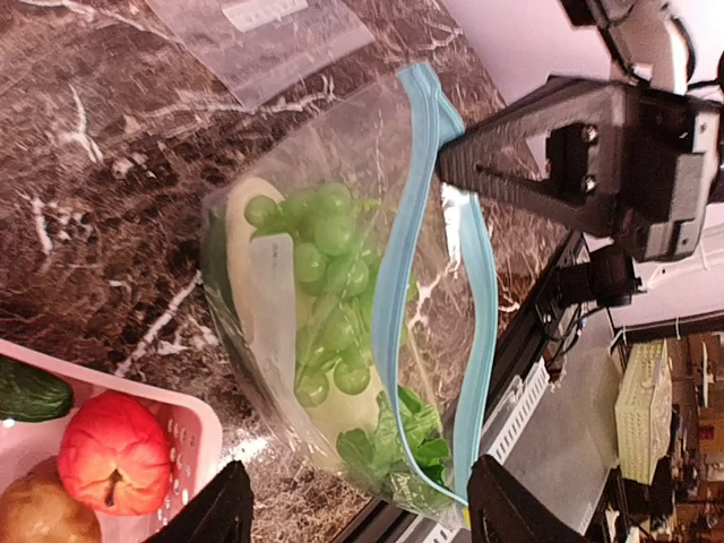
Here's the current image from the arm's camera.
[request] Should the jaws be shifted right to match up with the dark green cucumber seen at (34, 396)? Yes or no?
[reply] No.
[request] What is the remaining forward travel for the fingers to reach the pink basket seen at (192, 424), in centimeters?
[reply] Still 6.2 cm.
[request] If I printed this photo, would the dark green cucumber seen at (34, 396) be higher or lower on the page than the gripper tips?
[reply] In the photo, the dark green cucumber seen at (34, 396) appears higher than the gripper tips.
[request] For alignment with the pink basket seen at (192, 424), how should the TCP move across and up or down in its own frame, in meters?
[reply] You'd move 0.081 m left and 0.050 m down.
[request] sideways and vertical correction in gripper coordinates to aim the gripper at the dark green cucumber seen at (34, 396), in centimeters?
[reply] You'd move 17.0 cm left and 3.3 cm down.
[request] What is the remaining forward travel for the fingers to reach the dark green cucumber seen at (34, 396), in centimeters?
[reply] That'd be 4.7 cm.
